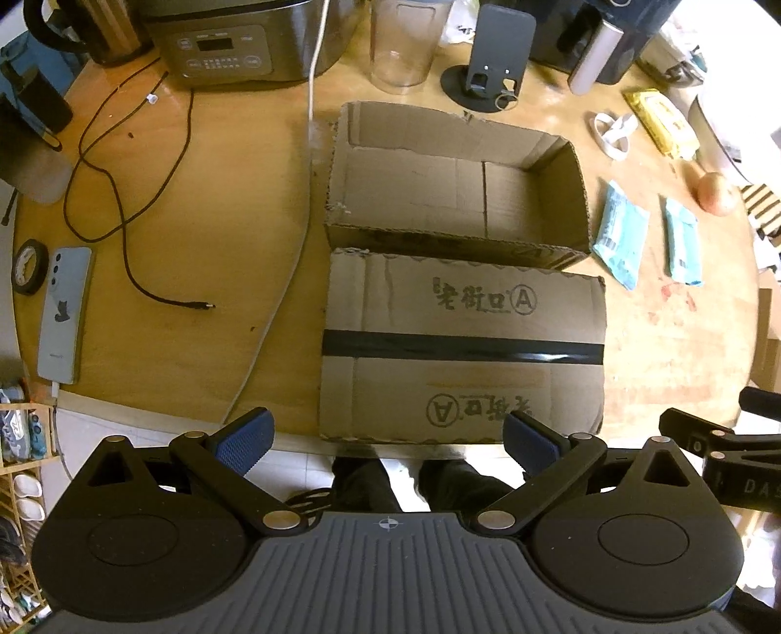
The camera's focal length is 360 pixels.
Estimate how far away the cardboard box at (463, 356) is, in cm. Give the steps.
True size ≈ 12.8 cm
Edges: (457, 443), (471, 263)
Size in the image = √((471 − 457)² + (443 − 263)²) = 181 px
Distance = focal length × true size / size in the image = 360 × 12.8 / 181 = 25.5 cm
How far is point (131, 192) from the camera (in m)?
0.321
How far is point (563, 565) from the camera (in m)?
0.044
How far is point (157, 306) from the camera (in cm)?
31.0
